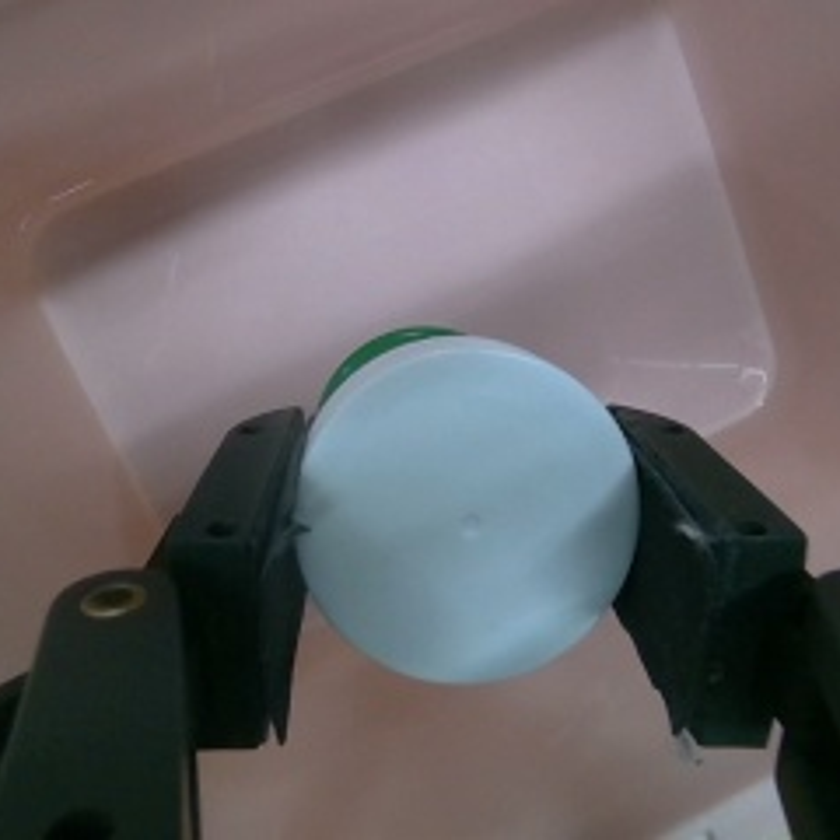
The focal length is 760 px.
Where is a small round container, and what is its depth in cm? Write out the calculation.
Location: (467, 516)
Edge pixels: (467, 337), (467, 680)
Size in the image = 680 - 337 = 343 px
Actual size ~ 4.1 cm
Depth = focal length * actual size / size in the image = 760 * 4.1 / 343 = 9.1 cm
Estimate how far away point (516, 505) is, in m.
0.090
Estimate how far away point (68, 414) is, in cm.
20.1
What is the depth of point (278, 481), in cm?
8.8
